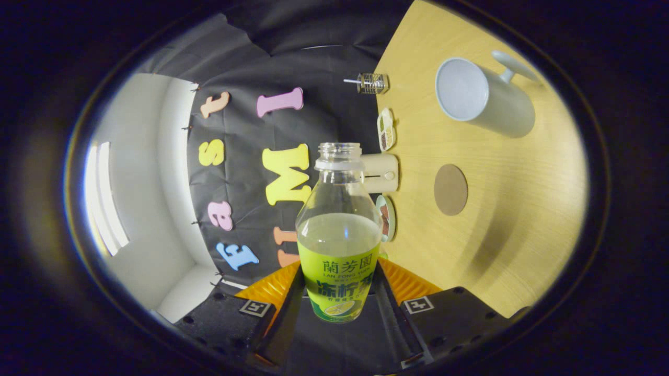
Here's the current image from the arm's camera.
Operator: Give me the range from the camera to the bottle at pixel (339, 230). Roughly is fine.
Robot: ~93 mm.
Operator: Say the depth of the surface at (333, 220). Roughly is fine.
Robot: ~95 mm.
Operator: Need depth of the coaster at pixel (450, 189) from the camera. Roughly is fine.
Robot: ~286 mm.
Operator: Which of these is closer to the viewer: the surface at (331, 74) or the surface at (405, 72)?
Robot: The surface at (405, 72).
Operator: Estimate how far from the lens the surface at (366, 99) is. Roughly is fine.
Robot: ~732 mm.
